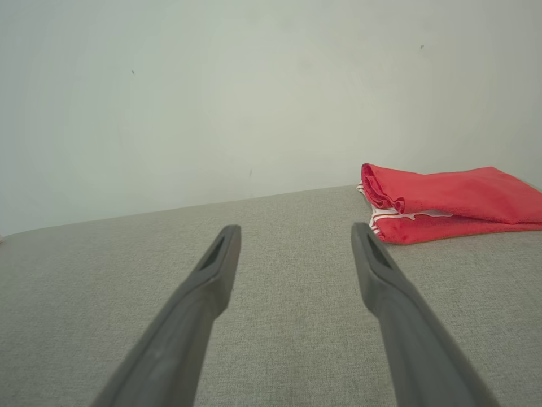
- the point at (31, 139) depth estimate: 0.70 meters
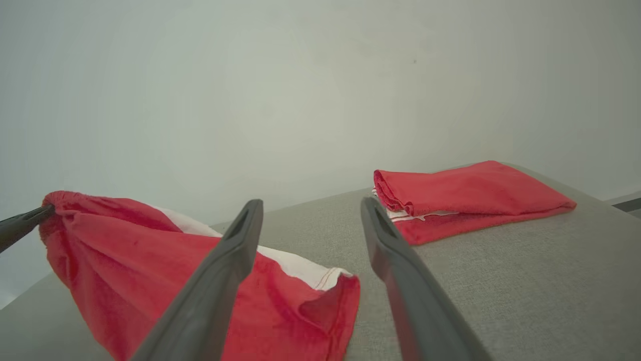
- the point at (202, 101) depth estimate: 0.57 meters
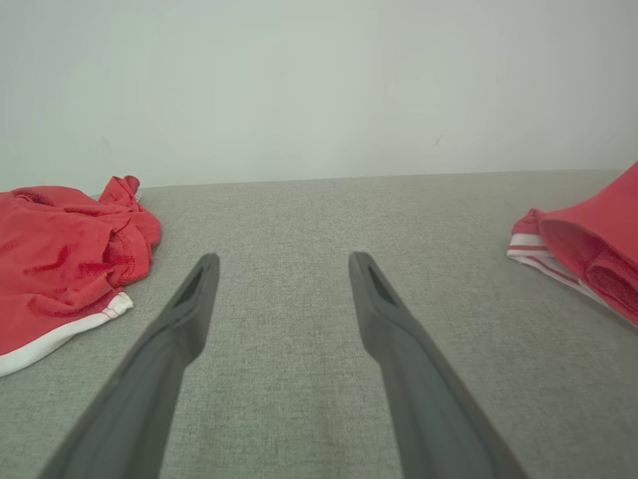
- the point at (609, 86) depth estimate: 0.58 meters
